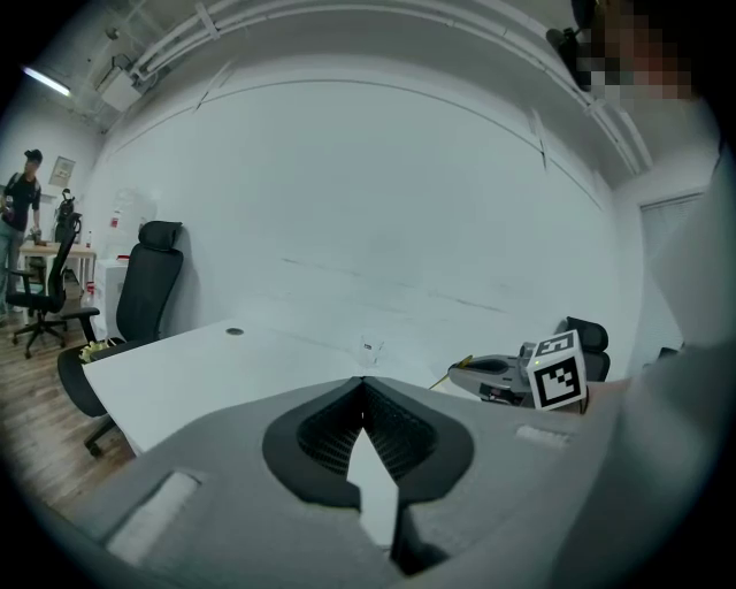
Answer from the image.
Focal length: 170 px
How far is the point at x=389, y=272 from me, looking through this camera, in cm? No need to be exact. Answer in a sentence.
Relative to the camera, the point at x=389, y=272 sits at a depth of 68 centimeters.
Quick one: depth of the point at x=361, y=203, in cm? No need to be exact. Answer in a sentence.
In camera coordinates, the point at x=361, y=203 has a depth of 66 centimeters.
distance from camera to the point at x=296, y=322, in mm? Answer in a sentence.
The point at x=296, y=322 lies at roughly 692 millimeters from the camera.
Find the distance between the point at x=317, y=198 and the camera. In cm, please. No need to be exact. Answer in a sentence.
The distance between the lens and the point at x=317, y=198 is 66 centimeters.
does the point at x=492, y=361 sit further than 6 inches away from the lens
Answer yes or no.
Yes.
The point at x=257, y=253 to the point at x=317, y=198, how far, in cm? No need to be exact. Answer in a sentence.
The vector from the point at x=257, y=253 to the point at x=317, y=198 has a length of 35 centimeters.
